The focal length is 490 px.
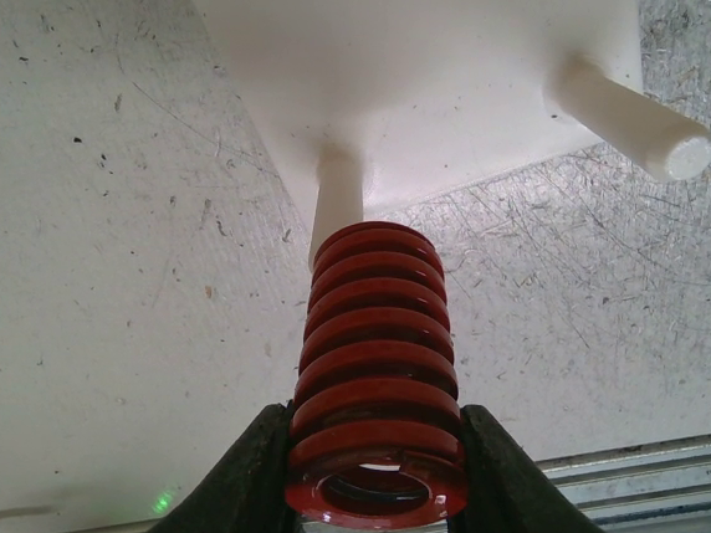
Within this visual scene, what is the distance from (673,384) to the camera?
240 mm

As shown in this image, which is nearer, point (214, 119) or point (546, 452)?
point (214, 119)

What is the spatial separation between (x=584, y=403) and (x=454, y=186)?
0.479ft

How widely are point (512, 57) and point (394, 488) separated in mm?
124

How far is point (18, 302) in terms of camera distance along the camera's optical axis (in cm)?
21.1

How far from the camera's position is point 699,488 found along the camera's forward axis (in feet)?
0.941

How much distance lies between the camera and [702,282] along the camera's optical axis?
0.675 feet

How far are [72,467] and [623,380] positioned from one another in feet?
0.979

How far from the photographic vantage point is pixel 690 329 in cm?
22.0

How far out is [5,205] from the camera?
18.7 cm

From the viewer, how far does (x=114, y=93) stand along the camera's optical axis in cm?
16.4

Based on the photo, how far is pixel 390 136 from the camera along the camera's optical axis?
15.7 cm

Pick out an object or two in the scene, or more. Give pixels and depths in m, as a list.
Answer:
- red spring [372,332]: 0.088 m
- white base plate [407,59]: 0.144 m

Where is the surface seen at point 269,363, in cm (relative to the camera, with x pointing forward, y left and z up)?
(23.1, 4.1, -4.6)

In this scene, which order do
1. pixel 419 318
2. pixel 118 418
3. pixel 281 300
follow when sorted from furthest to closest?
pixel 118 418 > pixel 281 300 > pixel 419 318

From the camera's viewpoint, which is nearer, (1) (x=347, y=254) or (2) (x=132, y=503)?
(1) (x=347, y=254)

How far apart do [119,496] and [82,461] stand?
0.115ft

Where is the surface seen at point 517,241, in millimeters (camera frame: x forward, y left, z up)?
(195, -66, 10)
